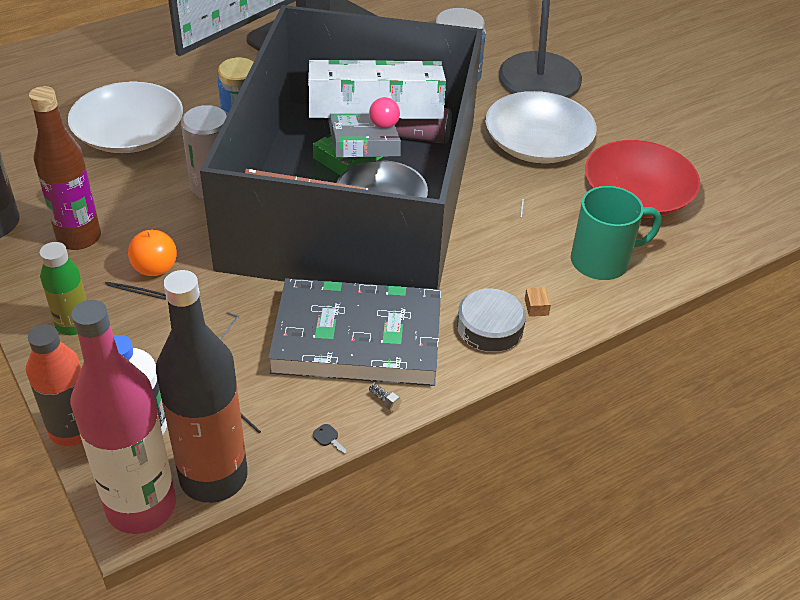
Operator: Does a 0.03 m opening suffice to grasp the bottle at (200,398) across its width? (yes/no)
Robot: No
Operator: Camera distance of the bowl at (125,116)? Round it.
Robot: About 1.6 m
